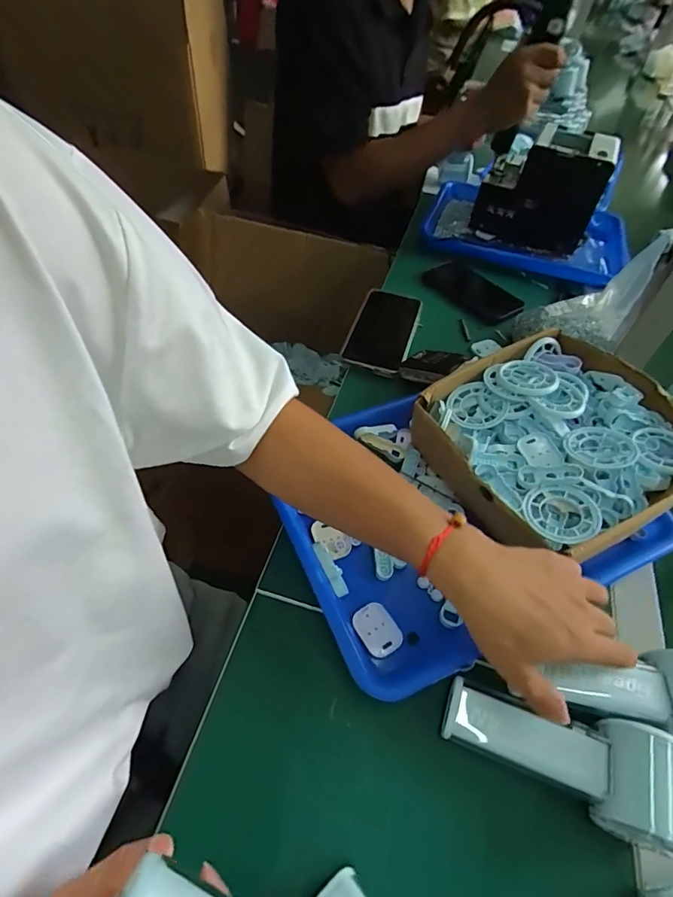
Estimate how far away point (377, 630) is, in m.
0.365
